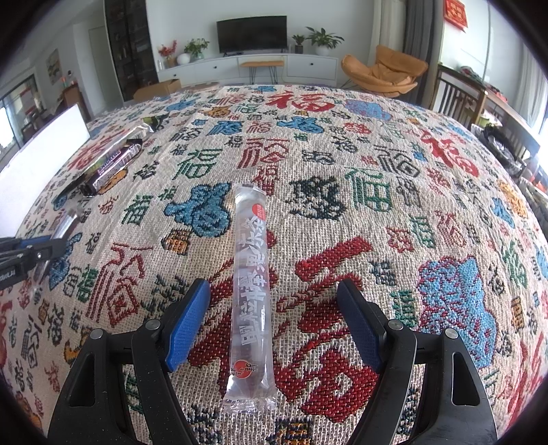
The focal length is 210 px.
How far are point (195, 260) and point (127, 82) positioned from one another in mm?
3648

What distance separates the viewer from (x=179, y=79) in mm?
2084

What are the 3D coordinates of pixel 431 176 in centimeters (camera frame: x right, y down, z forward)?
(18.4, -5.8, 18.8)

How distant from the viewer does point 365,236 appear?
0.142 m

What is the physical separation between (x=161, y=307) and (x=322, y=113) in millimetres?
320

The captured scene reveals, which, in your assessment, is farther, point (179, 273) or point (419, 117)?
point (419, 117)

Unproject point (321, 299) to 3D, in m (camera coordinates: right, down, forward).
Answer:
(0.029, 0.042, 0.116)

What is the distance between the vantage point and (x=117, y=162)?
8.19 inches

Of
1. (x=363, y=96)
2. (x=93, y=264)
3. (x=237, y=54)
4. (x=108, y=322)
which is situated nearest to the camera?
(x=108, y=322)

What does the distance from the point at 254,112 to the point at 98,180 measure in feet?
0.785

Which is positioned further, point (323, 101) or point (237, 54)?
point (237, 54)

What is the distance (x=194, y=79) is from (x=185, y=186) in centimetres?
288.7

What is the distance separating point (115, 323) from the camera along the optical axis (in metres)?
0.101

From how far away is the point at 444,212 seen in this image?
0.494ft

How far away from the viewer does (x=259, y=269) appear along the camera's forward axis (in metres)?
0.111

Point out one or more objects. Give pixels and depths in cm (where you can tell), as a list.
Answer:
- orange chair [383,74]: 139.4 cm
- TV cabinet [222,68]: 203.0 cm
- woven tablecloth [376,192]: 16.4 cm
- clear white-lettered snack stick [250,284]

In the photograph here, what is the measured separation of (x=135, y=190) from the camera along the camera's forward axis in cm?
18.1

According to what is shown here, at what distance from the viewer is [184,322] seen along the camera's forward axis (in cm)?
7.5
